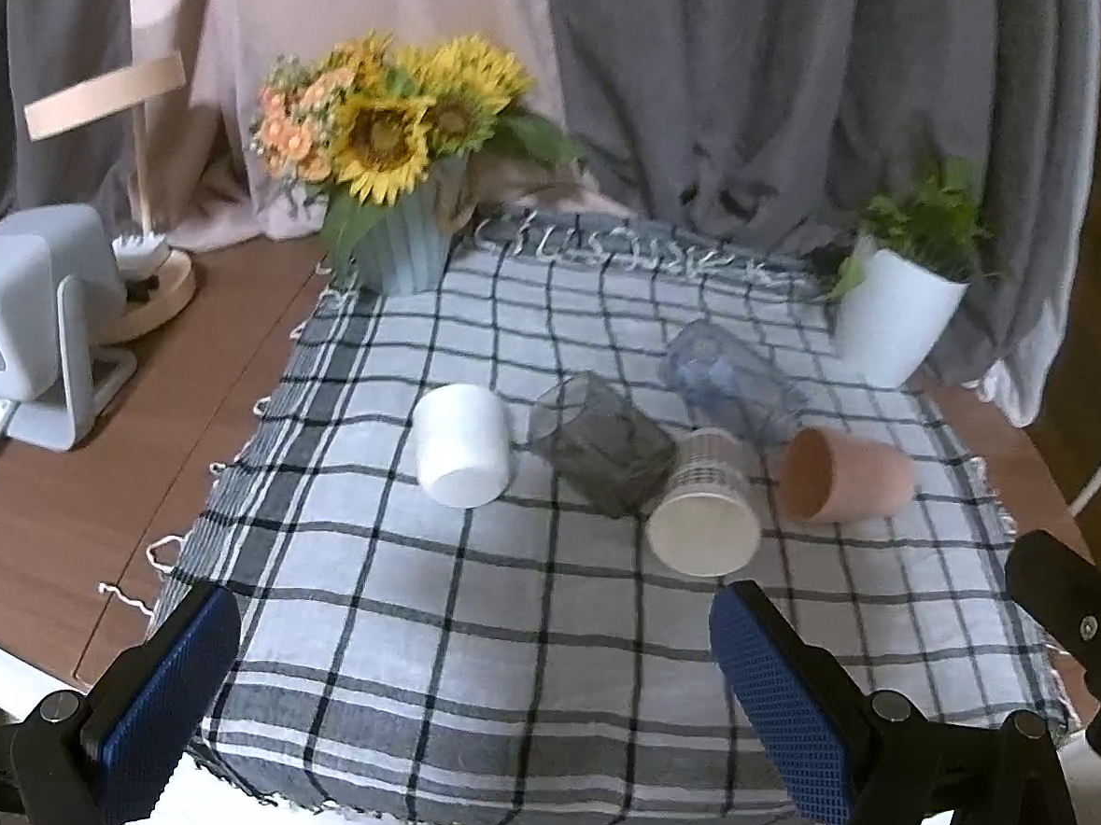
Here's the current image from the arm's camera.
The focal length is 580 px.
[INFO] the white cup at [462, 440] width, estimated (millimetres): 62
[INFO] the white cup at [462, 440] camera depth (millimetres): 371
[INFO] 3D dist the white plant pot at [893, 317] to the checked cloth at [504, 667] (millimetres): 510
